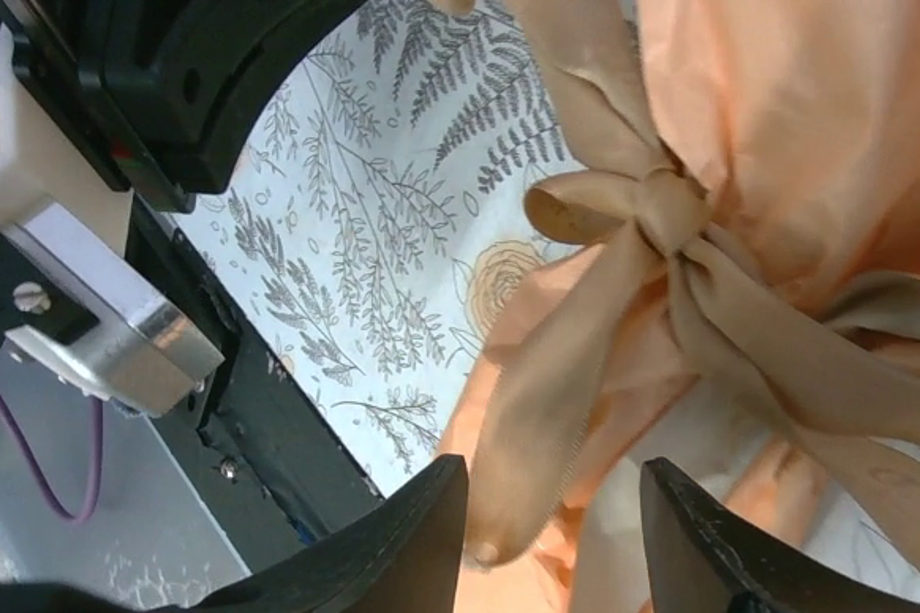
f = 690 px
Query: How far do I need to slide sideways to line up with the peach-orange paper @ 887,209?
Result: Right 5.8 cm
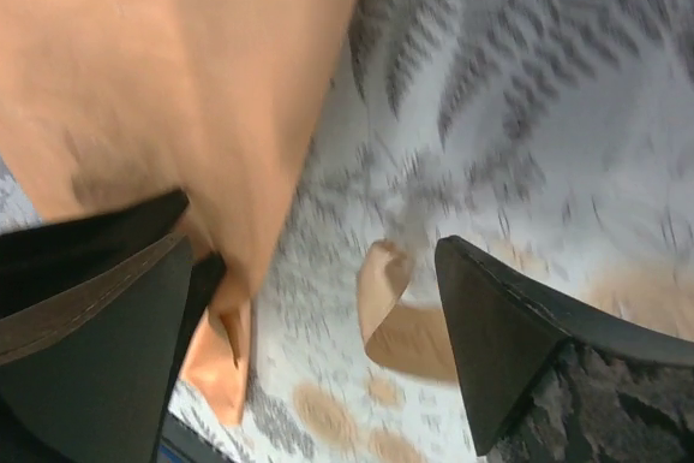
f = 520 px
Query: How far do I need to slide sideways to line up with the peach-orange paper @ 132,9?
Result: Left 6.2 cm
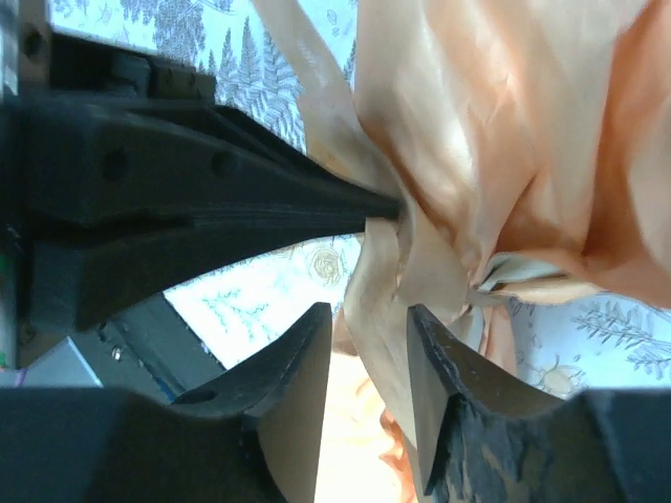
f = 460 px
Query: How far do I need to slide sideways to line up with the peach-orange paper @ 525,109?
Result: Right 5.1 cm
